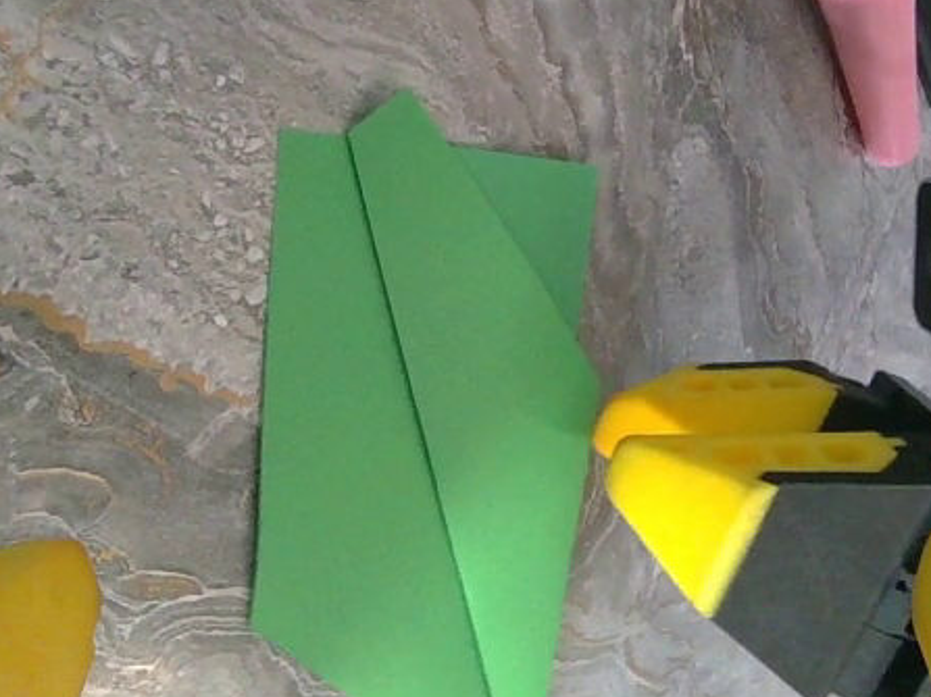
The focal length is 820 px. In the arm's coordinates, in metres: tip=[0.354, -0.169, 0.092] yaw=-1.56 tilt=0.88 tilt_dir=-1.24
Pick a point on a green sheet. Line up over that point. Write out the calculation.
Green sheet: pixel (434, 394)
Spot straight below the gripper: (171, 419)
Error right in the picture ≈ 0.062 m
Error up in the picture ≈ -0.011 m (as if seen from straight overhead; perspective puts the point's pixel above the landing spot)
Picture right, in the arm's axes = (cos(yaw), sin(yaw)) = (cos(-1.56), sin(-1.56)) = (0.011, -1.000)
Picture up, in the arm's axes = (-sin(yaw), cos(yaw)) = (1.000, 0.011)
Move = error right × picture right + error up × picture up = 0.062 × (0.011, -1.000) + (-0.011) × (1.000, 0.011) = (-0.010, -0.062) m
Goal = tip + move = (0.354, -0.169) + (-0.010, -0.062) = (0.344, -0.231) m
Length of the move = √((-0.010)² + (-0.062)²) = 0.063 m
Lined up before moving (within 0.02 m)? 0.063 ≥ 0.02, so no
